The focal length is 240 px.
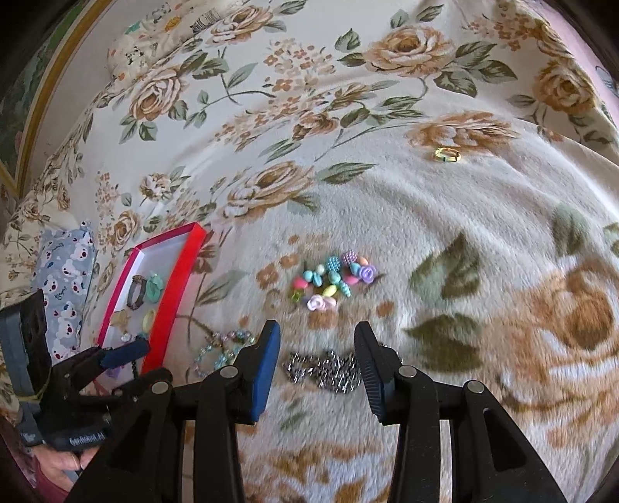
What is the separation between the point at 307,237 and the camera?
0.23 meters

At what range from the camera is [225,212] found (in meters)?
0.33

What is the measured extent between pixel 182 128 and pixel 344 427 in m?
0.62

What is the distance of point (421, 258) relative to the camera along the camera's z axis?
0.16m

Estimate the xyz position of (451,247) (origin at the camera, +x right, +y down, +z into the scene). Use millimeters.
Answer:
(102, -13, 156)

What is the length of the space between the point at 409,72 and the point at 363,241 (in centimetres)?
40.5

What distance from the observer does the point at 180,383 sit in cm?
19.6

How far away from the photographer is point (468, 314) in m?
0.13

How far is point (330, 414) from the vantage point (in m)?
0.13

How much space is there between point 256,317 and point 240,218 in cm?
15.3

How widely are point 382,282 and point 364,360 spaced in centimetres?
8.5

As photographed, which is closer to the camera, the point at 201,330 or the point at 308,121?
the point at 201,330

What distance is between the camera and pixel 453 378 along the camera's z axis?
0.360ft

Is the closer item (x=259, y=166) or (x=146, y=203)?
(x=259, y=166)

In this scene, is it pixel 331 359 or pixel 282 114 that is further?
pixel 282 114

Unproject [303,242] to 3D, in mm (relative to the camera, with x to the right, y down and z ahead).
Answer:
(-10, -22, 227)

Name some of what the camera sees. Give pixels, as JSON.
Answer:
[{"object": "small yellow-green ring", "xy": [447, 154]}]

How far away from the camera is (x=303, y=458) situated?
0.11 m
